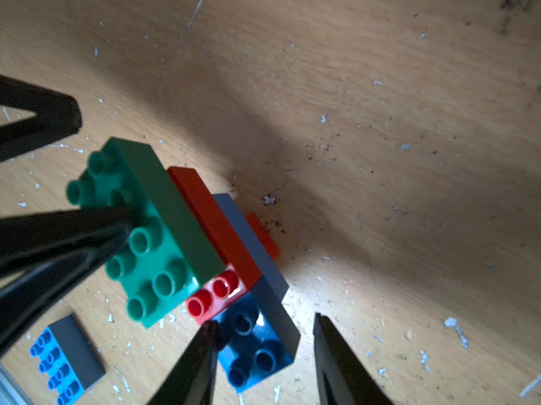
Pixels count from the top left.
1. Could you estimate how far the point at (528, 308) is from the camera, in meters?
0.115 meters
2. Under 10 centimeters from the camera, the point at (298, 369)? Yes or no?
no
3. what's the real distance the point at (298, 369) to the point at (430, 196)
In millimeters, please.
126 millimeters
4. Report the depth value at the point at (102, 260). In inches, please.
3.1 inches
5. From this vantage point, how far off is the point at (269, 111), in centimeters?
14.4 centimeters
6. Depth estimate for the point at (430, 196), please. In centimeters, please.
12.3 centimeters
